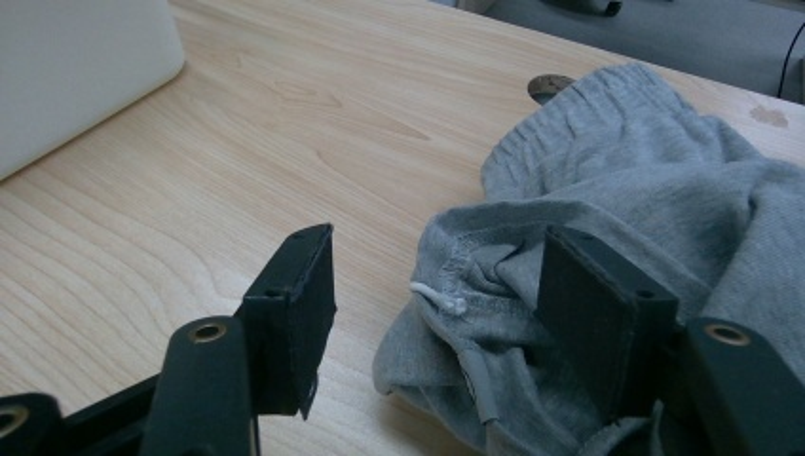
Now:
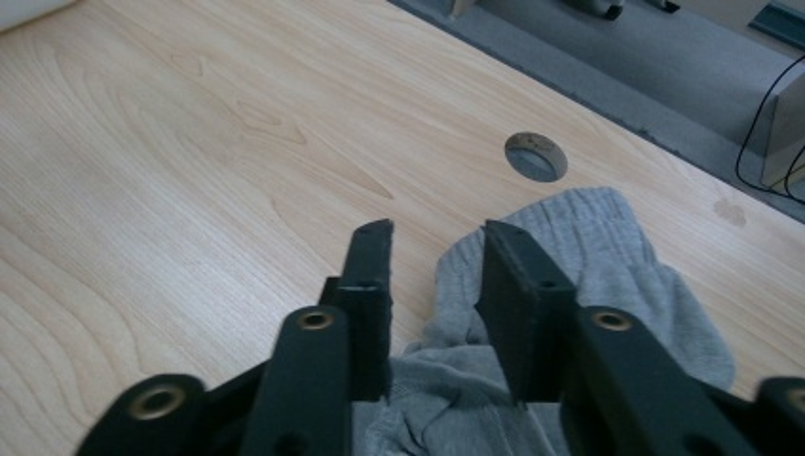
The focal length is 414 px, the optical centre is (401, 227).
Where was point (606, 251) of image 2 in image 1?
[643, 106]
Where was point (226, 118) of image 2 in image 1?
[267, 95]
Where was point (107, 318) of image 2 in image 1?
[183, 256]
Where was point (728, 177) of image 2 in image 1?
hidden
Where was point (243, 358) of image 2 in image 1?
hidden
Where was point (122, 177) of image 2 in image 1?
[183, 149]
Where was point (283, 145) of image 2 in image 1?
[321, 109]
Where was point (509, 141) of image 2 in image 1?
[531, 85]
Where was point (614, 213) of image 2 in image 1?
[644, 80]
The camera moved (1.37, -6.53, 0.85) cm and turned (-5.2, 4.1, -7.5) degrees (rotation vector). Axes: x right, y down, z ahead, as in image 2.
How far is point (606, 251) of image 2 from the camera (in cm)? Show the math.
Same point in image 1: (643, 106)
Lens distortion: small
Without the rotation = (643, 106) rotated by (5.2, -4.1, 7.5) degrees = (626, 101)
Parallax in y = 101 - 251 = -150 px
Pixels from centre = 101 - 227 = -126 px
Depth = (focal length * move down - pixels from centre * move ahead) / parallax = (414 * (-6.53) - (-126) * 0.85) / (-150) = (-2703.42 - (-107.1)) / (-150) = -2596.32 / (-150) = 17.3 cm
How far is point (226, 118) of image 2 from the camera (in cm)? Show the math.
Same point in image 1: (267, 95)
Lens distortion: small
Without the rotation = (267, 95) rotated by (5.2, -4.1, 7.5) degrees = (250, 29)
Parallax in y = 29 - 118 = -89 px
Pixels from centre = 29 - 227 = -198 px
Depth = (focal length * move down - pixels from centre * move ahead) / parallax = (414 * (-6.53) - (-198) * 0.85) / (-89) = (-2703.42 - (-168.3)) / (-89) = -2535.12 / (-89) = 28.5 cm
